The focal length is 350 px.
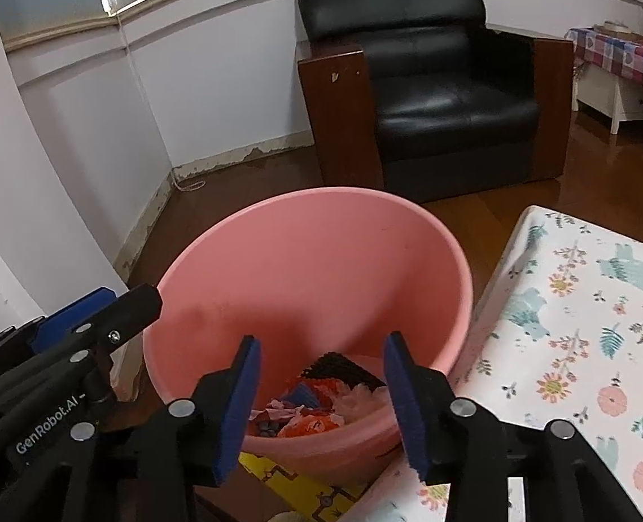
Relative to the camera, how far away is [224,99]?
1.532 metres

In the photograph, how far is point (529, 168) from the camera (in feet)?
3.396

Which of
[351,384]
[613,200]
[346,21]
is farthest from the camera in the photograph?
[346,21]

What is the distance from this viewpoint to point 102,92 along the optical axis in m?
1.117

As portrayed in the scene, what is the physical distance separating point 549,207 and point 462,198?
0.320 metres

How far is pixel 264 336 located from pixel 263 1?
1.522 meters

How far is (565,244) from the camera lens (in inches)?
9.08

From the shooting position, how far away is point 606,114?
4.307ft

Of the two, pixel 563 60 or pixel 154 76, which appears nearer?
pixel 563 60

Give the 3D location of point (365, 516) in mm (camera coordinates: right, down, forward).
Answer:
(22, 126, 136)

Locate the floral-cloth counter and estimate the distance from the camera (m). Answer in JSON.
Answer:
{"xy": [603, 333], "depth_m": 0.175}

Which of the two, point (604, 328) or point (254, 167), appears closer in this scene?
point (604, 328)

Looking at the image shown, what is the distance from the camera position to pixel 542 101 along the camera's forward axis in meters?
0.867

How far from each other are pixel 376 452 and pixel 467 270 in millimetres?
133

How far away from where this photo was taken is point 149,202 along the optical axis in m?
1.469

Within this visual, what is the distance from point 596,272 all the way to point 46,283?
890 millimetres

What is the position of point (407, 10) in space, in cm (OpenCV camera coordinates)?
(35.0, -101.6, 111.4)

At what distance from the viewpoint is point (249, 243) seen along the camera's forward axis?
0.312 meters
